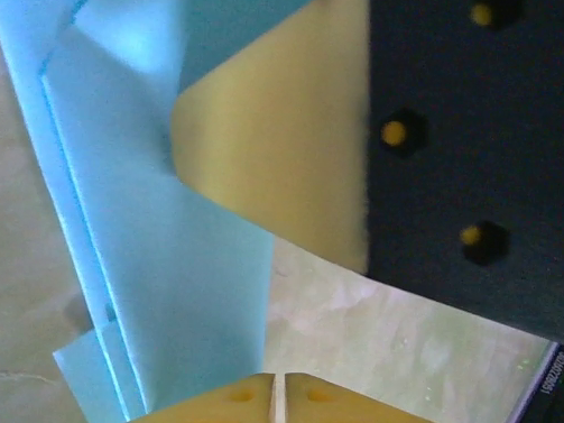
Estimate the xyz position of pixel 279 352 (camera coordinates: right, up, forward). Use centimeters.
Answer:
(-0.1, -3.5, 10.8)

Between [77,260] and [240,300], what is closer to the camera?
[77,260]

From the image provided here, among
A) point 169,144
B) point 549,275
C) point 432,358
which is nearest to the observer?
point 549,275

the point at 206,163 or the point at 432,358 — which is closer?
the point at 206,163

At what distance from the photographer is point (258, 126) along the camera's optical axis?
6.2 cm

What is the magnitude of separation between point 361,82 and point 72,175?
4.6 cm

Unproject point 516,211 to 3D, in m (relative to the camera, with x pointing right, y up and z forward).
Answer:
(0.028, 0.000, 0.052)

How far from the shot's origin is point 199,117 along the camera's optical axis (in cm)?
7.0

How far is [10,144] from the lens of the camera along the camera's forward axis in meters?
0.062

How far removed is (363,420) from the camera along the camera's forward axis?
0.069 metres

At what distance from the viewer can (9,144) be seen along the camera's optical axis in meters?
0.062

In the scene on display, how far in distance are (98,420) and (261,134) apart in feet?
0.193

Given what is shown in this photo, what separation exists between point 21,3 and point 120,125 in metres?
0.021

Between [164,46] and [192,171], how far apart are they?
22 millimetres

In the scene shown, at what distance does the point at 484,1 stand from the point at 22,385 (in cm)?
8.3

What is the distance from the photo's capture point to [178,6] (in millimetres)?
78

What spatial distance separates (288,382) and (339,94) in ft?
0.181

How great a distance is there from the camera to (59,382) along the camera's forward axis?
7.1 cm

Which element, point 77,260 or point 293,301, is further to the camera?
point 293,301

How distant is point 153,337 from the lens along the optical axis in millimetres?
82

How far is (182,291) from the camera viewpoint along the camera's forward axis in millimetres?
86

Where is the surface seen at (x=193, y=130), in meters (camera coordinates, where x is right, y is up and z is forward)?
(-0.014, 0.013, 0.072)

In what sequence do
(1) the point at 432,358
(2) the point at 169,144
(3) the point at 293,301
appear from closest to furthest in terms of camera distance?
1. (2) the point at 169,144
2. (3) the point at 293,301
3. (1) the point at 432,358
